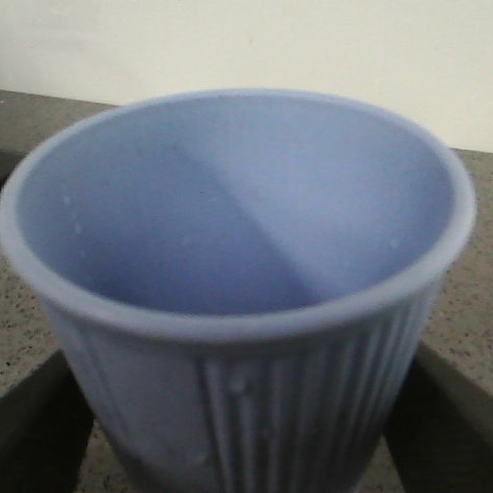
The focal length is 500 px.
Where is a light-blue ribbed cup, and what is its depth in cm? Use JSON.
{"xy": [235, 254], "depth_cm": 13.1}
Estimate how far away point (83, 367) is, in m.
0.076
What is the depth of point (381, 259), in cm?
10.7
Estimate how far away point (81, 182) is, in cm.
10.5
